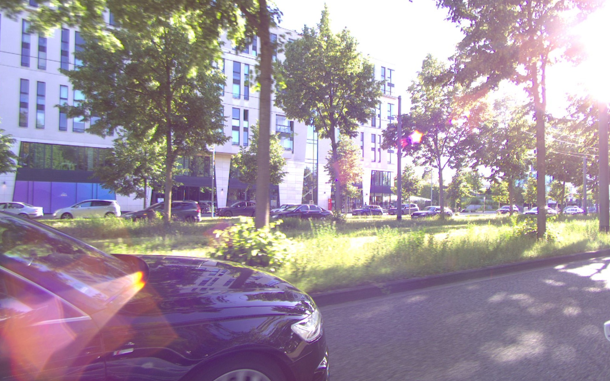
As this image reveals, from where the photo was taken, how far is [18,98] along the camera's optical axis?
31634 millimetres

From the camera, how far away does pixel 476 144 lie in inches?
1006

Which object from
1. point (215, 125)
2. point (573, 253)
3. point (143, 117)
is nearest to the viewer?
point (573, 253)

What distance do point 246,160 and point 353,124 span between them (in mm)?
11120

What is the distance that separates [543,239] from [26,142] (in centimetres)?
4161

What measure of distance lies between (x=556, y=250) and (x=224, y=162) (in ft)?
124

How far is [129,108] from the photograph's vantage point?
48.6 ft

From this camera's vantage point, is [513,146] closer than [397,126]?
No

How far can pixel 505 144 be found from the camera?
29988 millimetres

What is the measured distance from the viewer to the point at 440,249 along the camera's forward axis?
735 centimetres

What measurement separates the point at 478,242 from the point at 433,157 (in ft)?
72.5

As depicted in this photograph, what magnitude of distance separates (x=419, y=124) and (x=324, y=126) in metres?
7.56

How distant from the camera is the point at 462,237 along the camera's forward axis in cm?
882

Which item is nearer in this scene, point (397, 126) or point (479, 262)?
point (479, 262)

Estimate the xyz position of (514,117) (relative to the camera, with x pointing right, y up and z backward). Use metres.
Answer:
(7.66, 2.55, -12.03)

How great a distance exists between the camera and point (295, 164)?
4751 centimetres

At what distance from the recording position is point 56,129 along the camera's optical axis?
33.1 metres

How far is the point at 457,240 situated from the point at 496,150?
76.9 feet

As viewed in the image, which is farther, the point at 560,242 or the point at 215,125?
the point at 215,125

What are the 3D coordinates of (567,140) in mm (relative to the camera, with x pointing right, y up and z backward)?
(27248, 4973, -34143)

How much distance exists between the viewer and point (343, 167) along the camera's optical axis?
114ft

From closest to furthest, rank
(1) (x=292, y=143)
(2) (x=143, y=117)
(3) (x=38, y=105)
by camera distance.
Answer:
(2) (x=143, y=117)
(3) (x=38, y=105)
(1) (x=292, y=143)

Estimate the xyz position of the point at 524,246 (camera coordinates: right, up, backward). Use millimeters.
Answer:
(5908, -1446, -8829)
